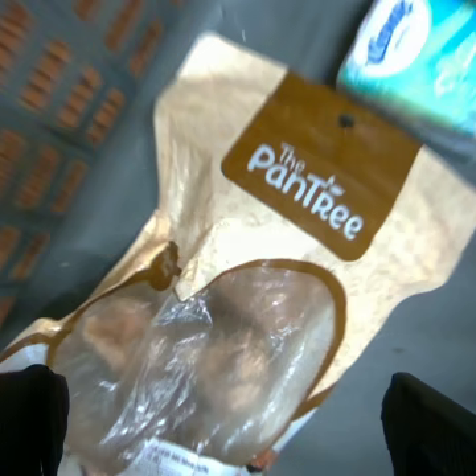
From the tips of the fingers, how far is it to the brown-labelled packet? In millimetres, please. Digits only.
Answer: 102
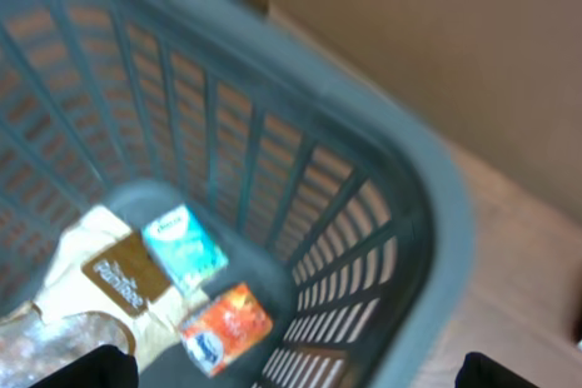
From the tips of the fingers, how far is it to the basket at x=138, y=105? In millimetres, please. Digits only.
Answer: 278
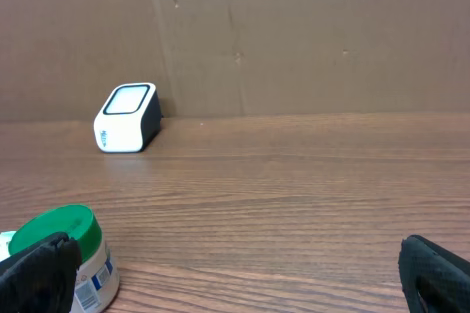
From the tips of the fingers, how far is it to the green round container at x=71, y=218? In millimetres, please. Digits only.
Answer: 239
